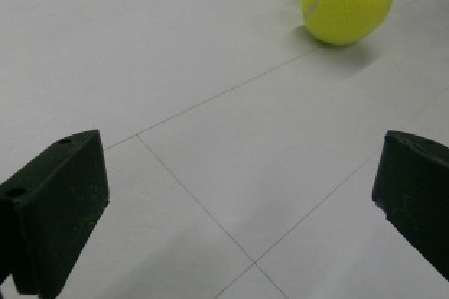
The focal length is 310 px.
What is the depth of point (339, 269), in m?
0.13
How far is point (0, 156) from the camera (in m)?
0.15
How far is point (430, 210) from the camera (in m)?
0.07
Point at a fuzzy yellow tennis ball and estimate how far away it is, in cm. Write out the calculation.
Location: (341, 20)
Endpoints: (305, 22), (381, 22)
Span in pixels = 381 - 305 = 76 px
Physical span: about 5.5 cm
Depth = focal length * physical span / span in pixels = 310 * 5.5 / 76 = 22.4 cm
